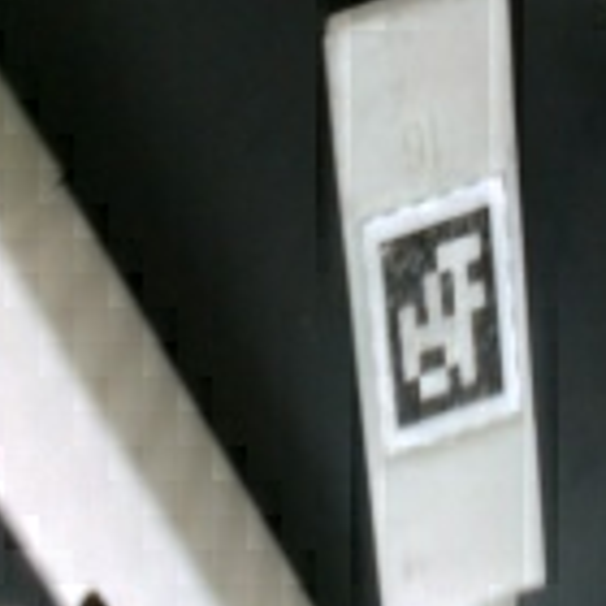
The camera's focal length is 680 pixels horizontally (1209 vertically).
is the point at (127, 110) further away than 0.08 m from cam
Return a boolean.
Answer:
True
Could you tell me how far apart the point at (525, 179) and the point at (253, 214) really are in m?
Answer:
0.058 m.
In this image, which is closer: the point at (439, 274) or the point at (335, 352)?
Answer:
The point at (439, 274).
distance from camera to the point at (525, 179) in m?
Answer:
0.140 m.
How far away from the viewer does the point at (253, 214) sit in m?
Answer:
0.145 m.
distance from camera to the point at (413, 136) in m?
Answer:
0.112 m.
